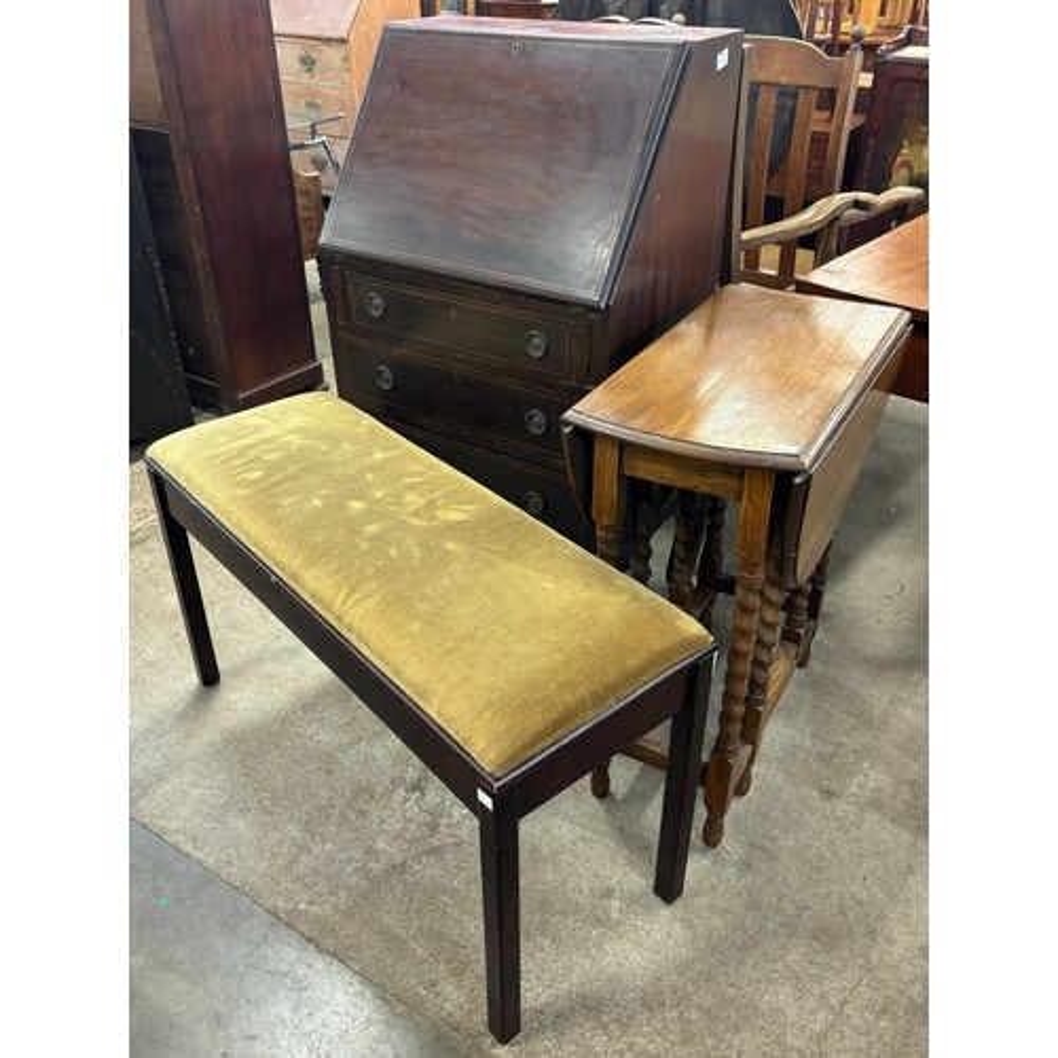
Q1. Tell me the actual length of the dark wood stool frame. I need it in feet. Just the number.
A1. 3.3

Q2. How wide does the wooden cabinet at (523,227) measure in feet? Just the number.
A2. 2.3

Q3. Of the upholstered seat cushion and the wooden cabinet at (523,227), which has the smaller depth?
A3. upholstered seat cushion

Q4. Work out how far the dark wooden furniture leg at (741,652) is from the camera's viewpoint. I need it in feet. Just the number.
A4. 7.9

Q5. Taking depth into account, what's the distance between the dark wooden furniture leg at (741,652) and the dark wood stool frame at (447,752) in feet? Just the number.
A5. 2.0

